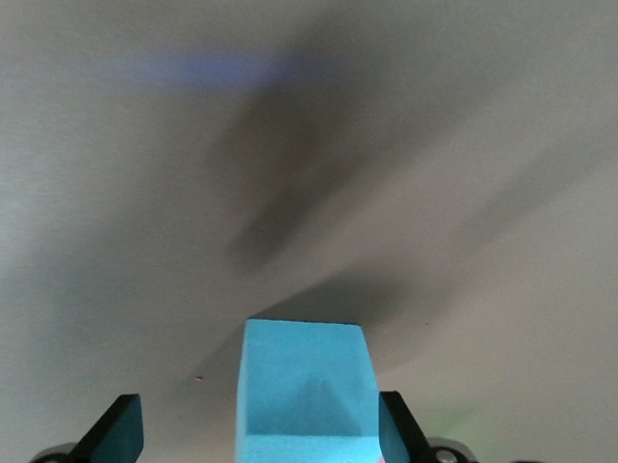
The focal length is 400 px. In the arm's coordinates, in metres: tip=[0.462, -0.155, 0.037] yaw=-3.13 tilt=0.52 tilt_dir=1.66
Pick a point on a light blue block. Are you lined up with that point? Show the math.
Light blue block: at (307, 389)
Where the gripper would land: (261, 397)
Gap right in the image: about 0.019 m
Gap up in the image: about -0.003 m
Image right, in the arm's axes = (cos(yaw), sin(yaw)) = (cos(-3.13), sin(-3.13)) = (-1.000, -0.012)
Image up, in the arm's axes = (-sin(yaw), cos(yaw)) = (0.012, -1.000)
Move = gap right * image right + gap up * image up = 0.019 * (-1.000, -0.012) + (-0.003) * (0.012, -1.000) = (-0.019, 0.003) m
Goal = tip + move = (0.462, -0.155) + (-0.019, 0.003) = (0.443, -0.152) m
Distance to move = sqrt((-0.019)^2 + 0.003^2) = 0.019 m
Lined up (within 0.02 m)? 0.019 < 0.02, so yes
